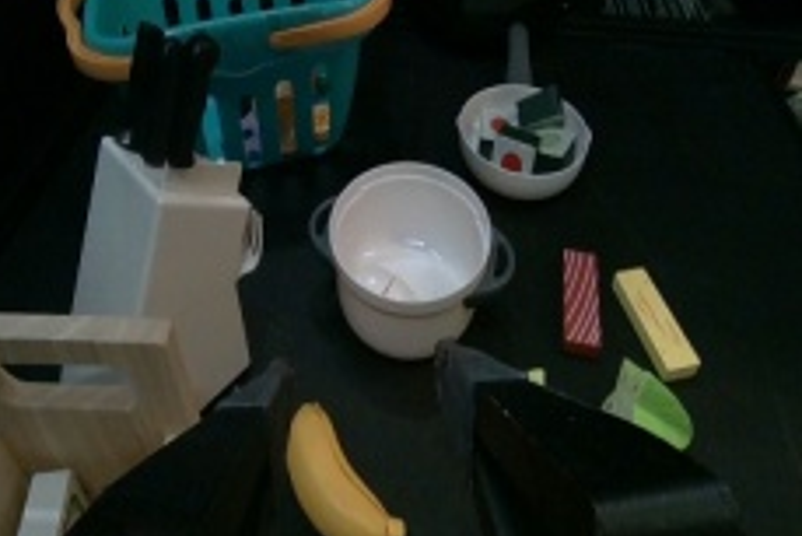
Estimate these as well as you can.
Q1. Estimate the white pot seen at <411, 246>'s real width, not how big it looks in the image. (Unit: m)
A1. About 0.117 m

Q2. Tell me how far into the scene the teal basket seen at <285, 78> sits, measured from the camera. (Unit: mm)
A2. About 477 mm

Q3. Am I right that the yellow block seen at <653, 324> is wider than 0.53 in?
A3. Yes

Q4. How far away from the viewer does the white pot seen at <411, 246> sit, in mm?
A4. About 450 mm

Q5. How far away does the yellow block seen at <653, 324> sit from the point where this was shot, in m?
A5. About 0.402 m

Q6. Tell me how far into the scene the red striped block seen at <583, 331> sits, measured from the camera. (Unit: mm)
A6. About 401 mm

